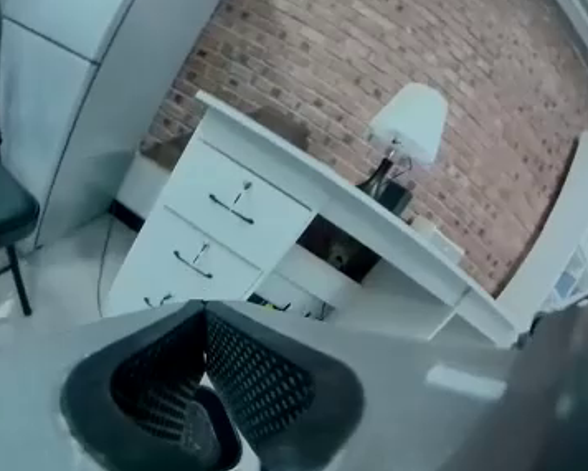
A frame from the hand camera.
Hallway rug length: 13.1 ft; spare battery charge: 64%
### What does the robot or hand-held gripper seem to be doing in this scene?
Possibly moving through a room; unclear

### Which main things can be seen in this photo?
A white desk with drawers, a lamp, a brick-patterned wall, part of a dark seat, and a dark gripper with perforated fingers are in view.

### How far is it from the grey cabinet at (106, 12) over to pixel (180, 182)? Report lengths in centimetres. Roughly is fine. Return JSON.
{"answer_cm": 43}

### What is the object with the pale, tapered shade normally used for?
It is normally used to give light.

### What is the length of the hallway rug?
13.1 ft

